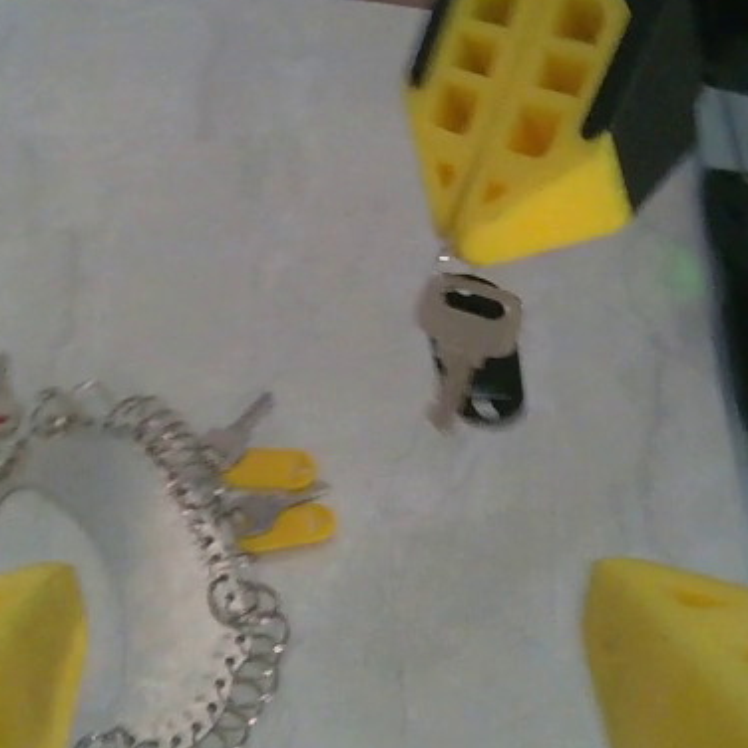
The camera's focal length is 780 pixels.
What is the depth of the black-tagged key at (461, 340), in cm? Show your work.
Physical size ≈ 2.1 cm
Edge pixels: (429, 342), (518, 339)
Apparent size = √((518 - 429)² + (342 - 339)²) = 89 px
Depth = focal length × physical size / apparent size = 780 × 2.1 / 89 = 18.4 cm
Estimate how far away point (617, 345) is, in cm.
45.2
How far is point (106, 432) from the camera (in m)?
0.40
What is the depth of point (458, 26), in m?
0.17
